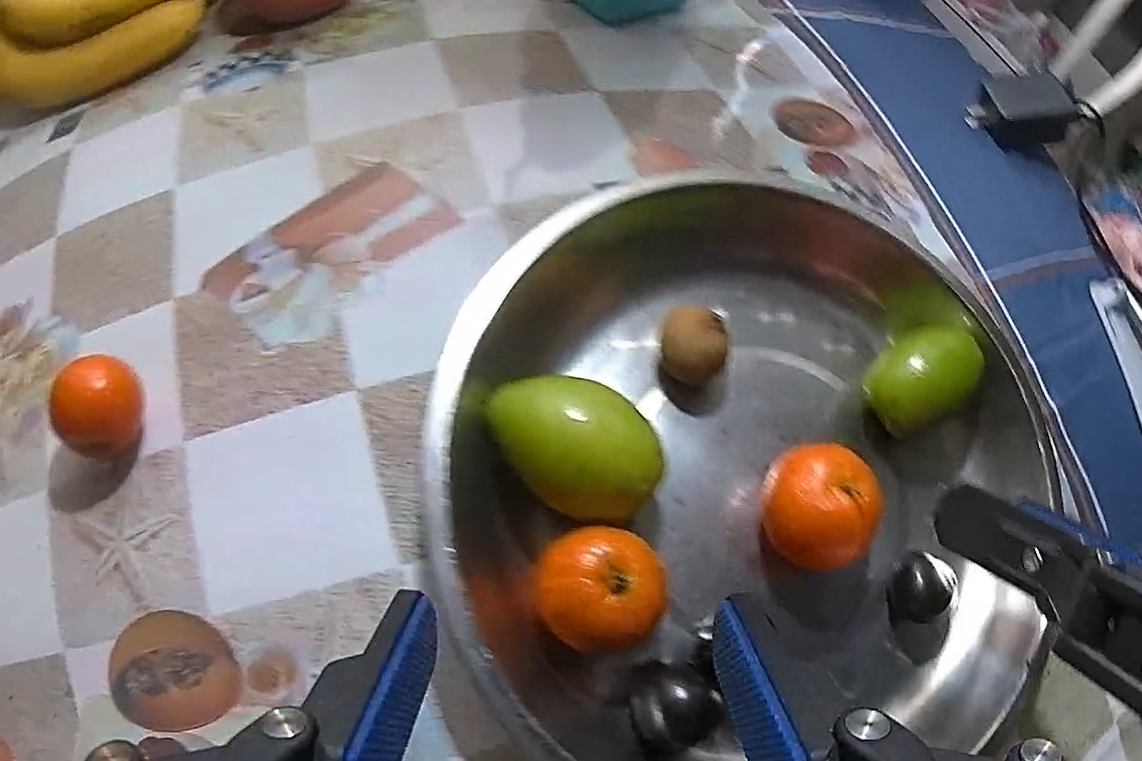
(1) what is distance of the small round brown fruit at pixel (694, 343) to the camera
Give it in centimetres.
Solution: 19.9 centimetres.
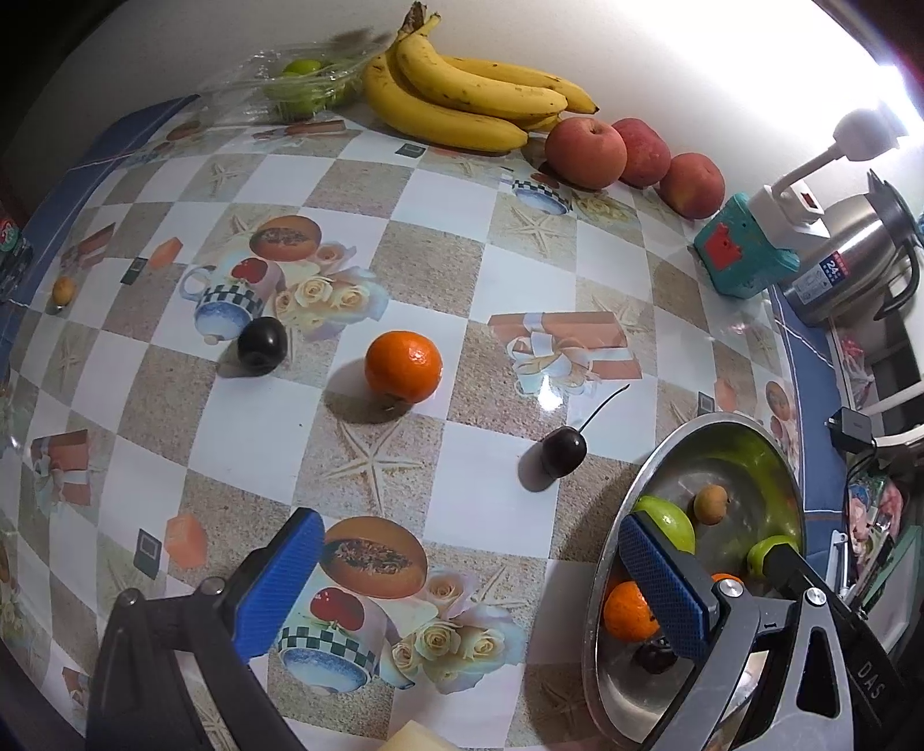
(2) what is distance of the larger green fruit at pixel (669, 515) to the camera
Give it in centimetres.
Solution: 15.9 centimetres.
